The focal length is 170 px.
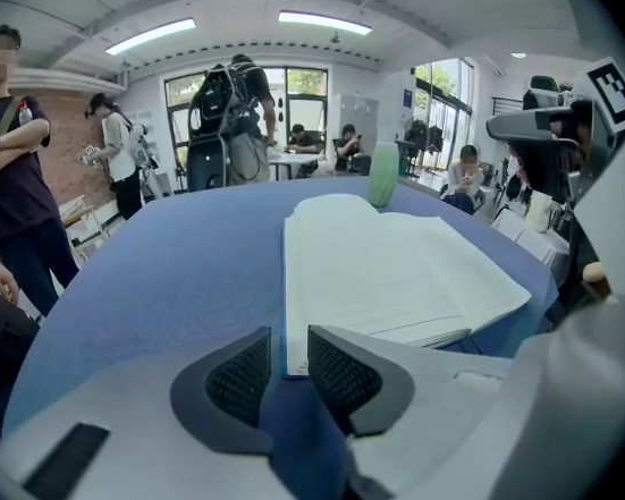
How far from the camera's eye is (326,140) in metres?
3.79

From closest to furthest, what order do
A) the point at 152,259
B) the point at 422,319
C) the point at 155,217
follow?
the point at 422,319 < the point at 152,259 < the point at 155,217

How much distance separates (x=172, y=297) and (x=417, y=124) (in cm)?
592.8

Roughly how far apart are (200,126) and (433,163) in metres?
6.40

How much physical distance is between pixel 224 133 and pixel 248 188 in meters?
0.53

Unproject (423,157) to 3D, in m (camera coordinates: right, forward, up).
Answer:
(3.451, 4.410, 2.750)

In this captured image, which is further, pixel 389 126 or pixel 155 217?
pixel 389 126

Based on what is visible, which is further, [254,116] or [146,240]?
[254,116]

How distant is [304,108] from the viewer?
3284 mm

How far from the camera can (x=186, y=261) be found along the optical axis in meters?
0.20

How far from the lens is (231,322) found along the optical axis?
5.62 inches

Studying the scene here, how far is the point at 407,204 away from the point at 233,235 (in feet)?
1.26

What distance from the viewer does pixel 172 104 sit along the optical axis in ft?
7.46

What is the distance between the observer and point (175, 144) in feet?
9.16

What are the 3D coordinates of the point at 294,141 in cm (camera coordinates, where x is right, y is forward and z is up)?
(-30.3, 284.9, 204.1)

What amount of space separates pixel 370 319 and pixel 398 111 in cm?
552.4

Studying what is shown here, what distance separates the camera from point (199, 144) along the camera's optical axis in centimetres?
70.2

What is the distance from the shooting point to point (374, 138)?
134.16 inches

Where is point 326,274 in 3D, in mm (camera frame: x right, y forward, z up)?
(15, 188, -27)

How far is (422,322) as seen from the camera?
14.2 cm

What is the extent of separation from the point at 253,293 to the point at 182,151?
4651 mm

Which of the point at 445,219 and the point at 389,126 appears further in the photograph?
the point at 389,126

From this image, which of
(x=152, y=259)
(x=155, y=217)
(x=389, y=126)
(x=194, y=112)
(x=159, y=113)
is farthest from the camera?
(x=389, y=126)
